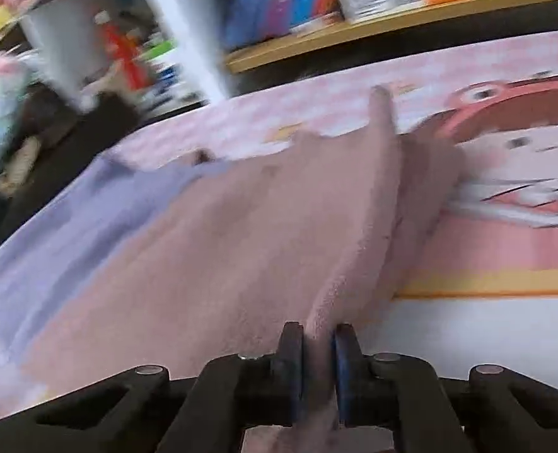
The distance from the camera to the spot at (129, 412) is 7.4 cm.
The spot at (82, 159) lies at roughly 66.6 cm from the camera.
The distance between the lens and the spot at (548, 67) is 30.8 cm.
